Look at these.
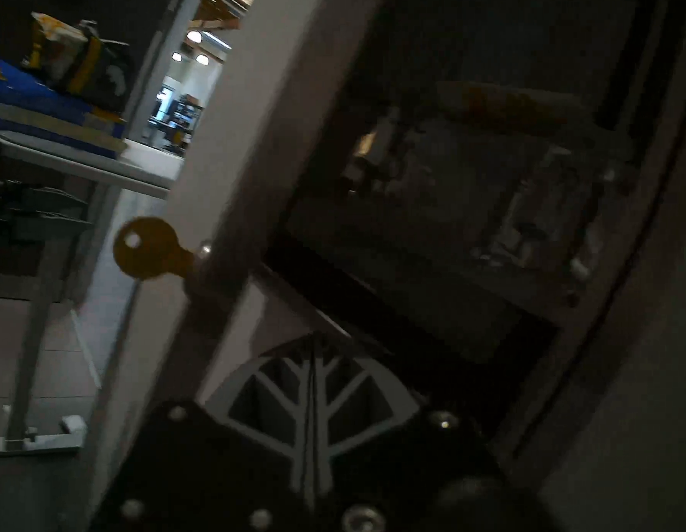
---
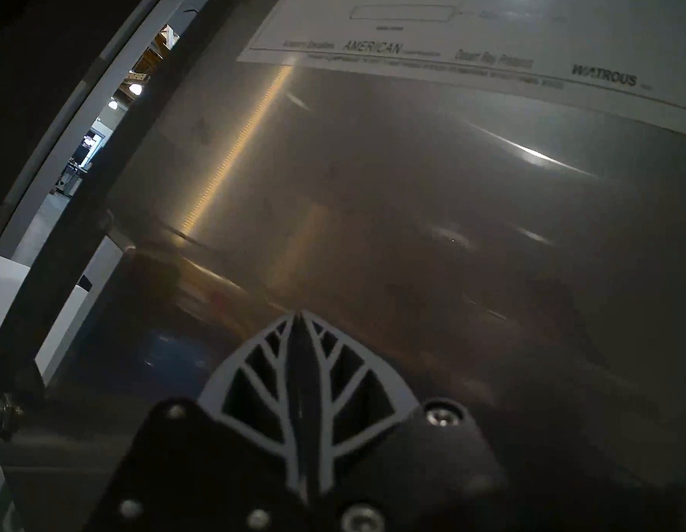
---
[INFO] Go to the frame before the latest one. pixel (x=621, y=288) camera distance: 214 millimeters.
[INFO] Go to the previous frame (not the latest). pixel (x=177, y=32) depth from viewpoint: 1598 millimeters.
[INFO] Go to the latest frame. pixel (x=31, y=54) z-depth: 993 millimeters.
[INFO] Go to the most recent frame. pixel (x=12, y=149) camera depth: 1072 millimeters.
